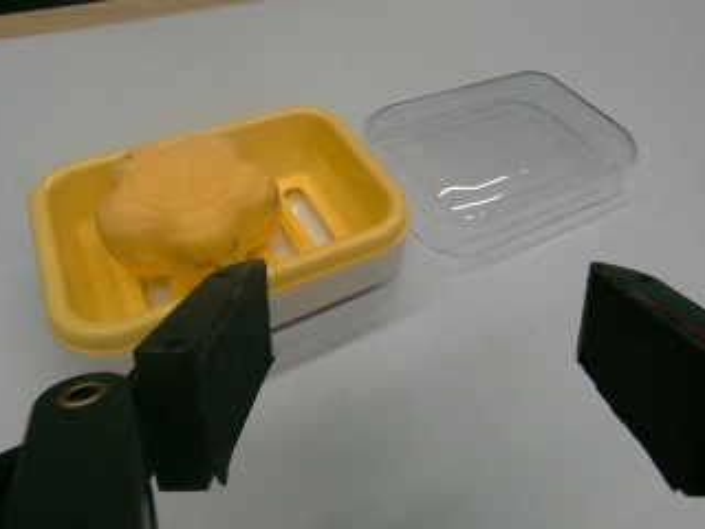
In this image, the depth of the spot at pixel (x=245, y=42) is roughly 335 mm.
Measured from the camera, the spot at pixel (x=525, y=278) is 209 mm away.
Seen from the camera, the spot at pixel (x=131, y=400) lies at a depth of 64 mm.
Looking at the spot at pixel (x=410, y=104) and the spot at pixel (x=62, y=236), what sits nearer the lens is the spot at pixel (x=62, y=236).
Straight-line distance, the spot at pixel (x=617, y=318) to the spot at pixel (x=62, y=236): 182 mm.
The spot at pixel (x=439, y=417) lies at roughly 169 mm from the camera.
